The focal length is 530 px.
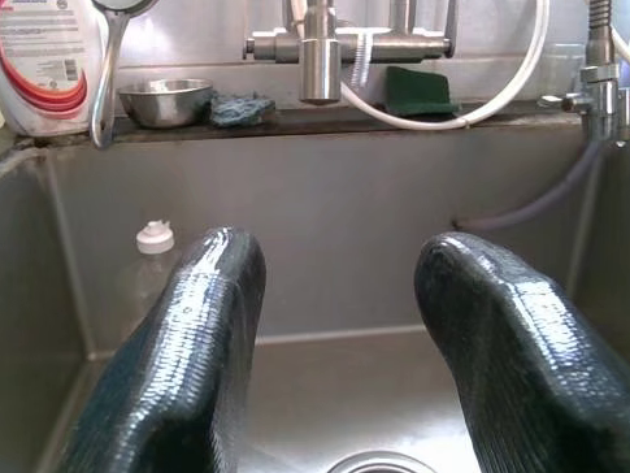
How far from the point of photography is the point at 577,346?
0.205ft

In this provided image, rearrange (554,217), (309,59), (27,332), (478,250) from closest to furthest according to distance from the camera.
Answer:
(478,250), (309,59), (27,332), (554,217)

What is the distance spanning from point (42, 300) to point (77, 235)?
71 millimetres

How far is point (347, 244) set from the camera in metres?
0.51

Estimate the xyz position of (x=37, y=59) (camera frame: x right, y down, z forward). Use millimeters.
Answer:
(-222, -142, 411)

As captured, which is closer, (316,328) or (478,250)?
(478,250)

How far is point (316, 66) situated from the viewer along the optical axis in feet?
0.91

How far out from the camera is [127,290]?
425 mm

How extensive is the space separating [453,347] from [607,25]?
35.0 centimetres

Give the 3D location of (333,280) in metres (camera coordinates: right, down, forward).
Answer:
(0.018, 0.043, 0.524)

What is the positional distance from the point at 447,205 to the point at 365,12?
7.74 inches

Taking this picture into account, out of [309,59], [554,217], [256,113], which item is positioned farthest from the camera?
[554,217]

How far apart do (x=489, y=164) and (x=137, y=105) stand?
0.32 m

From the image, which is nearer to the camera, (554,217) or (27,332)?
(27,332)

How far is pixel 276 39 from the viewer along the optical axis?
0.44 meters

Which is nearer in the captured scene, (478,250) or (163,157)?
(478,250)

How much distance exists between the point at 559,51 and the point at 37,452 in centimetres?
56.5

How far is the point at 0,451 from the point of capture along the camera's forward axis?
0.34 meters

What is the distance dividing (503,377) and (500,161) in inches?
18.10

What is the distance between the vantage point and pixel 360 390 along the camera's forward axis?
49.0cm

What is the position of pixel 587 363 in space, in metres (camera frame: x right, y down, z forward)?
(0.031, 0.014, 0.060)

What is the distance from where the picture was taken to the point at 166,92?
17.12 inches

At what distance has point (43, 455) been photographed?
0.40 metres
